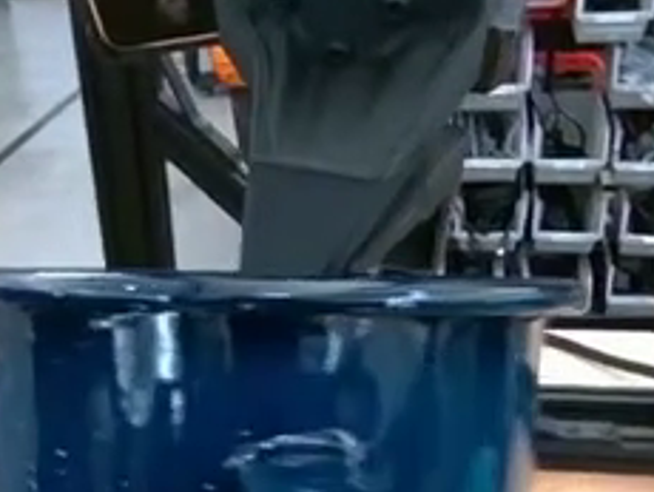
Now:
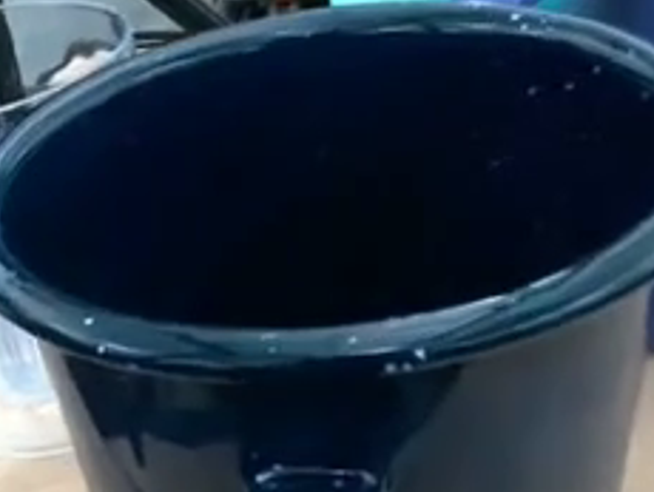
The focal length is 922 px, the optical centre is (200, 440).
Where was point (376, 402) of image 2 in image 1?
moved
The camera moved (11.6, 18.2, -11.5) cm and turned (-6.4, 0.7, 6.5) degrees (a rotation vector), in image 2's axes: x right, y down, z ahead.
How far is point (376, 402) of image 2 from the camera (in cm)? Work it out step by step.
Match in image 1: it moved, so can't triangulate
Depth by eye ~ 9.3 cm
